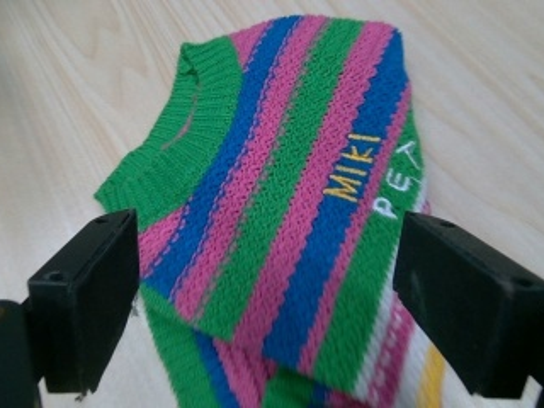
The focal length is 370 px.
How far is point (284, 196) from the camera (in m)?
0.159
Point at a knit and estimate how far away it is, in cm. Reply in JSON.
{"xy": [269, 182], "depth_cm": 16.1}
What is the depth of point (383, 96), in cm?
16.0
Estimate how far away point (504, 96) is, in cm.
18.0
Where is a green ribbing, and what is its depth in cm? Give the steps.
Pixel: (262, 218)
Edges: (267, 170), (297, 183)
Apparent span = sqrt((297 - 267)^2 + (183 - 170)^2) = 33 px
True span: about 1.4 cm
Depth = focal length * true span / apparent span = 370 * 1.4 / 33 = 15.7 cm
